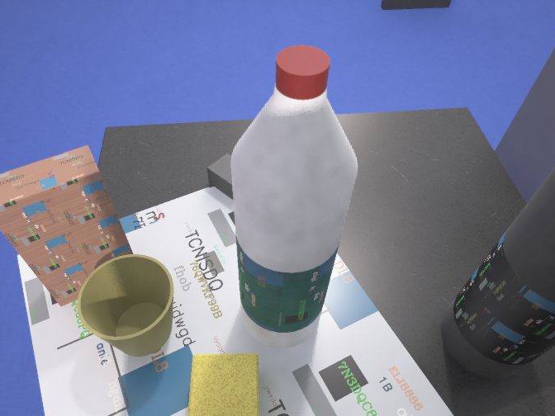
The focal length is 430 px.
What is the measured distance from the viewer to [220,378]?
1.291 feet

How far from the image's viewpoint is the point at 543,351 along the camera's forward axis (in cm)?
39.1

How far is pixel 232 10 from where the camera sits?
2.41 metres

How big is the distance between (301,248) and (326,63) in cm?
12.9

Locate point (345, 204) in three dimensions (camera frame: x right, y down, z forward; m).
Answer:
(0.046, -0.003, 0.298)

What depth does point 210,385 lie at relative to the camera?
1.278 ft

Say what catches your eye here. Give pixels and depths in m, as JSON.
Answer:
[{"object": "cup", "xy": [129, 304], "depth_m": 0.469}, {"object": "box", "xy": [57, 219], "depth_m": 0.384}, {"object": "bottle", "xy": [291, 200], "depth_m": 0.272}]

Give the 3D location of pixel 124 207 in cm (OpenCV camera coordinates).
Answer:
(-20.3, -0.1, 56.5)

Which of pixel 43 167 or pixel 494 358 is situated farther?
pixel 494 358

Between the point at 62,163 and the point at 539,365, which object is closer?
the point at 62,163

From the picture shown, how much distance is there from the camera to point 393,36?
7.484 ft

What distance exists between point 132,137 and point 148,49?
169.5 cm

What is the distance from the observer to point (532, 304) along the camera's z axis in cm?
34.0

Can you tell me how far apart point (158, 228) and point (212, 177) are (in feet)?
0.32

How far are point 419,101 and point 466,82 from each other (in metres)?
0.29

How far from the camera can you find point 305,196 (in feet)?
0.89

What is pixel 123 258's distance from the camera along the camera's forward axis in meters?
0.43
